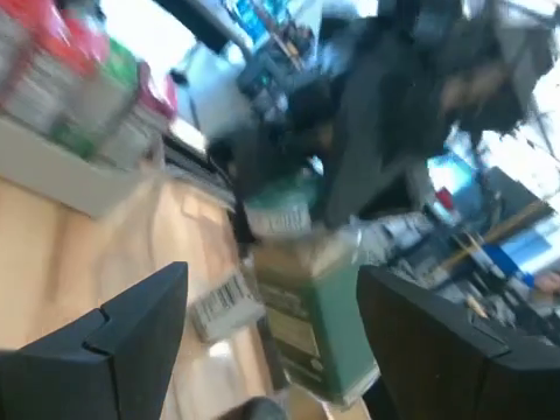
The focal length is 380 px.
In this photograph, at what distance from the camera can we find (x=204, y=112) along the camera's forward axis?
10.995 feet

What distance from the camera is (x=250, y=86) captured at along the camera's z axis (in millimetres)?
4639

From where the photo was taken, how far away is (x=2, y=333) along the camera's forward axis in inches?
8.88

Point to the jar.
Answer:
(308, 309)

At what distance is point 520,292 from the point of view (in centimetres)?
264.9

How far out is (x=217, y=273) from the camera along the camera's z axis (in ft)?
1.517

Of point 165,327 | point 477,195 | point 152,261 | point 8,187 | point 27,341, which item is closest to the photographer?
point 165,327

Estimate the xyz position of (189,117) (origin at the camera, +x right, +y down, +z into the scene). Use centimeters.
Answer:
(-75.8, -77.2, 310.4)

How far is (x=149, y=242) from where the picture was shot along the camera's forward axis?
1.307 feet

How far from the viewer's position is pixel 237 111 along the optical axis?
4141mm

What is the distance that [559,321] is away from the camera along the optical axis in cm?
260.8

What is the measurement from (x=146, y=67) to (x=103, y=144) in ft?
0.284

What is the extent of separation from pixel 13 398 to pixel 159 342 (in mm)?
44

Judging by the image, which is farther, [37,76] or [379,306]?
[37,76]

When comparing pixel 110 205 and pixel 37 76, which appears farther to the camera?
pixel 110 205

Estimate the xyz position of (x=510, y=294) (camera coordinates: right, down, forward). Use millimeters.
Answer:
(1523, 564, 2653)

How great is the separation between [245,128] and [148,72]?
0.180 metres

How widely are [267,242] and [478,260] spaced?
293.6 cm
